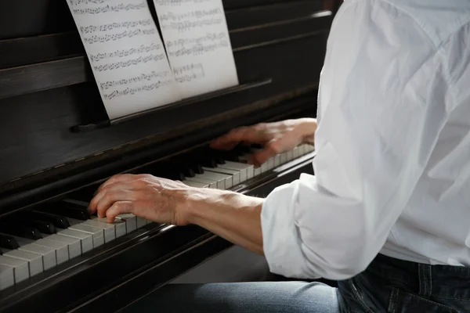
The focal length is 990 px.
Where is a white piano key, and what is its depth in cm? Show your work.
Pixel: (29, 259)
Edges: (8, 250), (43, 269)
Apparent size = √((43 − 8)² + (269 − 250)²) = 40 px
Physical size ≈ 5.7 cm
Depth = focal length × physical size ÷ apparent size = 990 × 5.7 ÷ 40 = 141.1 cm
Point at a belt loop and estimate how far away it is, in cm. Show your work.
Pixel: (424, 280)
Edges: (424, 264), (427, 297)
Apparent size = √((427 − 424)² + (297 − 264)²) = 33 px
Physical size ≈ 4.9 cm
Depth = focal length × physical size ÷ apparent size = 990 × 4.9 ÷ 33 = 147.0 cm
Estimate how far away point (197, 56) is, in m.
1.911
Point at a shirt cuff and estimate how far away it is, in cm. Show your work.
Pixel: (283, 234)
Edges: (276, 188), (289, 277)
Apparent size = √((289 − 276)² + (277 − 188)²) = 90 px
Physical size ≈ 12.8 cm
Depth = focal length × physical size ÷ apparent size = 990 × 12.8 ÷ 90 = 140.8 cm
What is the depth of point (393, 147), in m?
1.302
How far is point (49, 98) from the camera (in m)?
1.642
